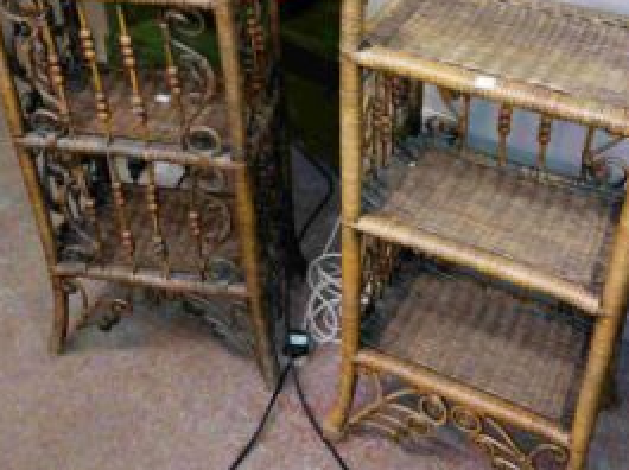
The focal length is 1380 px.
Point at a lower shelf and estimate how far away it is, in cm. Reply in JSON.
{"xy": [485, 340], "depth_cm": 207.0}
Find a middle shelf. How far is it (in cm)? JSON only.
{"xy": [499, 221], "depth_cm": 191.4}
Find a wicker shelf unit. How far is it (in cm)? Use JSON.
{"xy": [497, 219], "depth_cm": 191.9}
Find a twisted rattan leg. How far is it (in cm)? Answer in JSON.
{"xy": [350, 162], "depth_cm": 186.7}
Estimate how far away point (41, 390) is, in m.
2.273
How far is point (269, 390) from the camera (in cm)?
225.1
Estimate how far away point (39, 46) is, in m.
2.040
